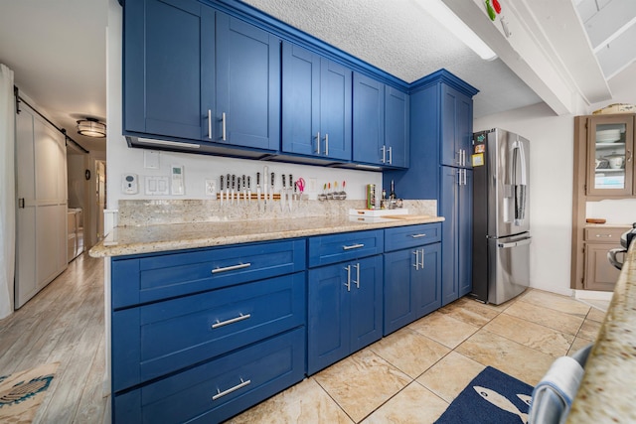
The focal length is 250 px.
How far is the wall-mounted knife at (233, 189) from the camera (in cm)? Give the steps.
Opposite edges: (233, 174), (232, 204)
Real size parallel to the image plane ≈ 23.3 cm
Size in pixels = √((233 − 232)² + (204 − 174)²) = 30 px
Depth = focal length × real size / size in pixels = 250 × 23.3 / 30 = 194.2 cm
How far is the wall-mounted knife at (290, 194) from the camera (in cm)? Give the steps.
Opposite edges: (291, 174), (289, 211)
Real size parallel to the image plane ≈ 32.6 cm
Size in pixels = √((291 − 289)² + (211 − 174)²) = 37 px
Depth = focal length × real size / size in pixels = 250 × 32.6 / 37 = 220.3 cm
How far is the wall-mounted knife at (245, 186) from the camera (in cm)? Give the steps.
Opposite edges: (244, 174), (246, 201)
Real size parallel to the image plane ≈ 21.5 cm
Size in pixels = √((246 − 244)² + (201 − 174)²) = 27 px
Depth = focal length × real size / size in pixels = 250 × 21.5 / 27 = 199.1 cm
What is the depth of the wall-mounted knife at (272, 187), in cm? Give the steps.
Opposite edges: (273, 171), (271, 207)
Real size parallel to the image plane ≈ 29.7 cm
Size in pixels = √((273 − 271)² + (207 − 171)²) = 36 px
Depth = focal length × real size / size in pixels = 250 × 29.7 / 36 = 206.2 cm
